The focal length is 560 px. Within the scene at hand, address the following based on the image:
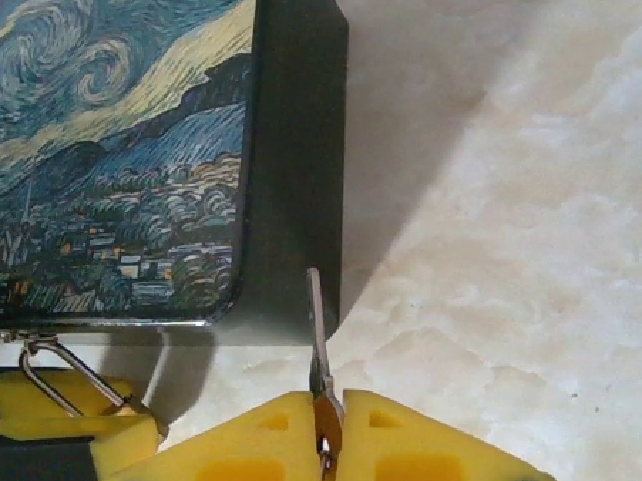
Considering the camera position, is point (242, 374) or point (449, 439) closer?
point (449, 439)

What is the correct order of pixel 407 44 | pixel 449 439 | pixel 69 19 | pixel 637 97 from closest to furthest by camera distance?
pixel 449 439
pixel 637 97
pixel 69 19
pixel 407 44

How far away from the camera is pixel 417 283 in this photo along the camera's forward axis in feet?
0.774

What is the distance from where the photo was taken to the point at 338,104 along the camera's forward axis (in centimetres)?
26.2

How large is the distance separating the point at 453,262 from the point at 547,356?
0.050 m

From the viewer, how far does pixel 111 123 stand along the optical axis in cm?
21.4

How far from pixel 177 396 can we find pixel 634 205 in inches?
8.43

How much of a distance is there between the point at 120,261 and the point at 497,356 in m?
0.143

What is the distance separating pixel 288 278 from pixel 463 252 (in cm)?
7.7

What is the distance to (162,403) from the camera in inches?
10.71

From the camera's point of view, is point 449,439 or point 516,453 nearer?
point 449,439

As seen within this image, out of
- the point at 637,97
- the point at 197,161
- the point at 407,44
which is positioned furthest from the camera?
the point at 407,44

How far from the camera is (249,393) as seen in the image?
10.01 inches

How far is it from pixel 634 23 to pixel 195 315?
210 millimetres

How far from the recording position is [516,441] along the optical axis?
20.5 cm

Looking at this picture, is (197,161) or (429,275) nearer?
(197,161)

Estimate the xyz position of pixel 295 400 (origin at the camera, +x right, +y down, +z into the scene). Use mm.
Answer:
(-4, 25, 88)

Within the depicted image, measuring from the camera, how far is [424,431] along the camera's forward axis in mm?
77

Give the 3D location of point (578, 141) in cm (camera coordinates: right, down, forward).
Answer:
(10.4, -4.0, 22.4)

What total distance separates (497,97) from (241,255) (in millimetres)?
141

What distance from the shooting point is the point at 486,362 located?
0.710 feet

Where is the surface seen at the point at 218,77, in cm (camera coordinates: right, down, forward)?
(-3.7, -5.8, 19.7)

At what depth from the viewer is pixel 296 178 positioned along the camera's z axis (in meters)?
0.212
